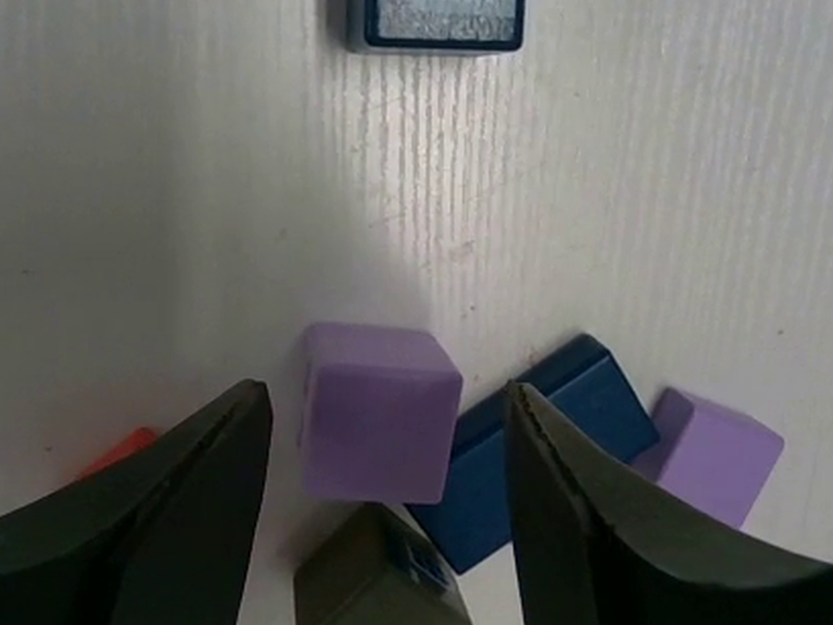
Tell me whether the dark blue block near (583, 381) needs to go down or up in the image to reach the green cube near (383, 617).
down
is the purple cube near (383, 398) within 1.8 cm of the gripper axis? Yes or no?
yes
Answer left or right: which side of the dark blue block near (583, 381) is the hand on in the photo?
left
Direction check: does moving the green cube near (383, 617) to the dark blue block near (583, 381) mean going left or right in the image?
right
